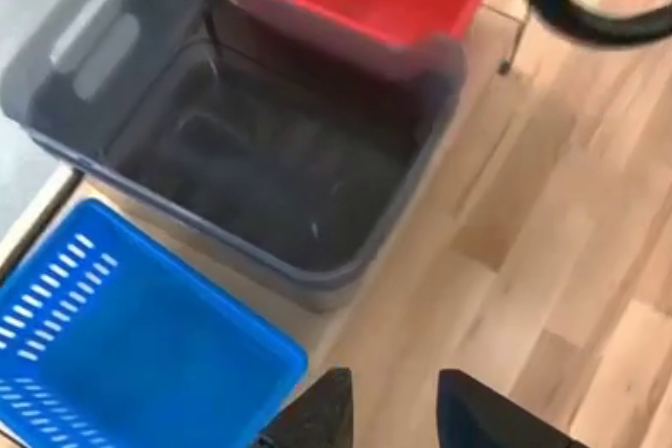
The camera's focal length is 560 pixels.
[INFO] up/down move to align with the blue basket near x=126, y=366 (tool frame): Down by 9.7 cm
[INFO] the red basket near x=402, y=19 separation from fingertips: 37.1 cm
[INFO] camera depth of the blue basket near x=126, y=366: 33.5 cm
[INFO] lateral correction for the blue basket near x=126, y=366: Left by 14.8 cm
